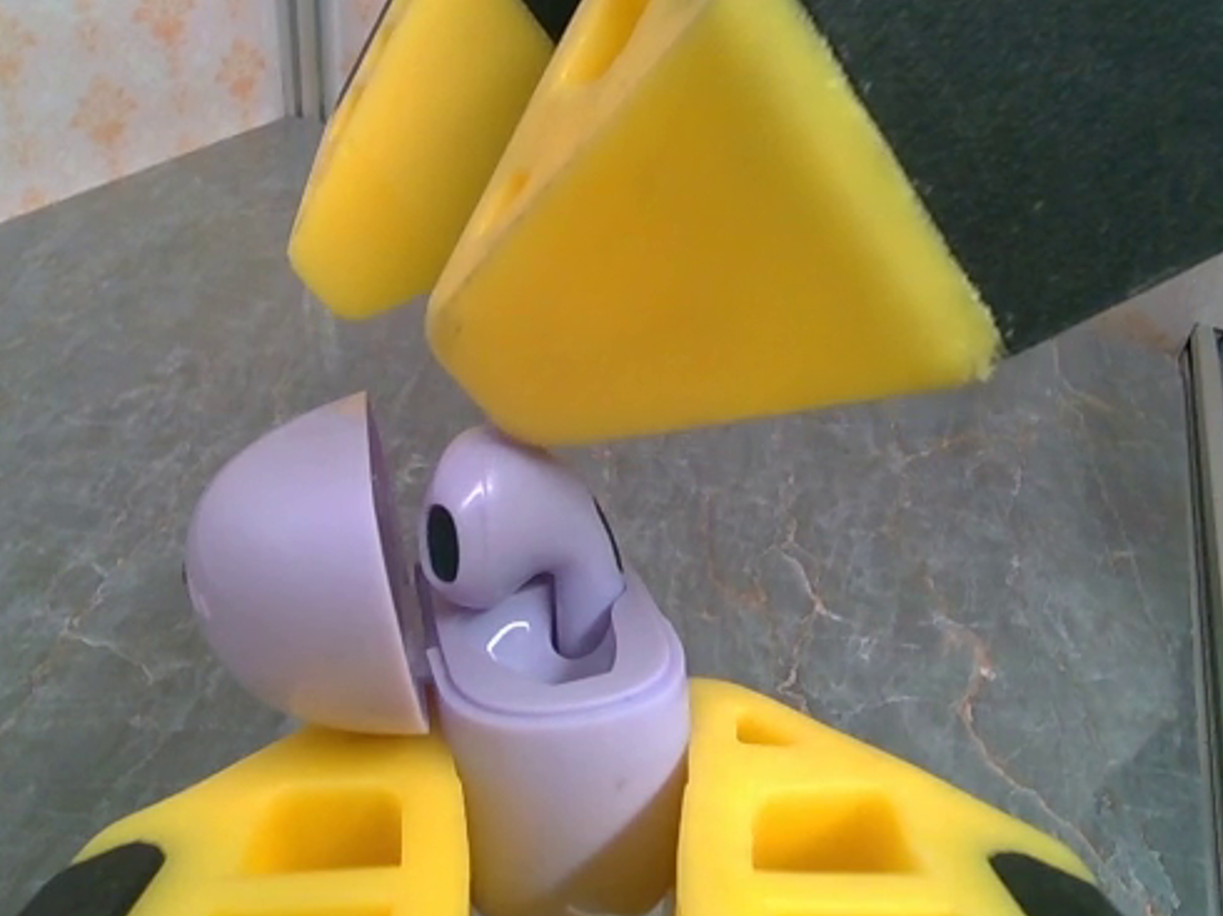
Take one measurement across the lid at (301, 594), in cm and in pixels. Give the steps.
True size: about 2.3 cm
Opposite edges: (266, 435), (331, 725)
Size in pixels = sqrt((331 - 266)^2 + (725 - 435)^2) = 297 px
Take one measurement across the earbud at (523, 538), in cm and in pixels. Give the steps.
True size: about 1.8 cm
Opposite edges: (427, 493), (625, 587)
Size in pixels = sqrt((625 - 427)^2 + (587 - 493)^2) = 219 px
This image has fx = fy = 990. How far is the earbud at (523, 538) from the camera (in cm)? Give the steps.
Depth = focal length * true size / size in pixels = 990 * 1.8 / 219 = 8.1 cm
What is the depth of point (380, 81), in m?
0.146
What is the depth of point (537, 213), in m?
0.069
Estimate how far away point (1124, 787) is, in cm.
33.8
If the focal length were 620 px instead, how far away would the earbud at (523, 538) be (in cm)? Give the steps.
Depth = focal length * true size / size in pixels = 620 * 1.8 / 219 = 5.1 cm
